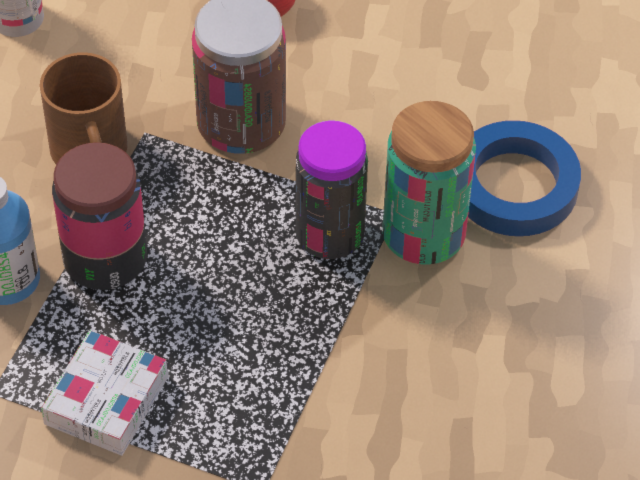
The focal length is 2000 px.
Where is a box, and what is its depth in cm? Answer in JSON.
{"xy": [105, 392], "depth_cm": 166.2}
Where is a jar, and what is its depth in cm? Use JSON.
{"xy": [428, 182], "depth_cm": 167.4}
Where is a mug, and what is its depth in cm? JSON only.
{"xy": [82, 92], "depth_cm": 184.2}
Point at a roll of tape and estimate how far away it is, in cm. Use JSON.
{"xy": [539, 149], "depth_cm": 183.7}
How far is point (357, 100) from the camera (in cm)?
189.0
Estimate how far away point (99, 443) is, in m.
1.656
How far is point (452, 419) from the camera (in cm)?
168.3
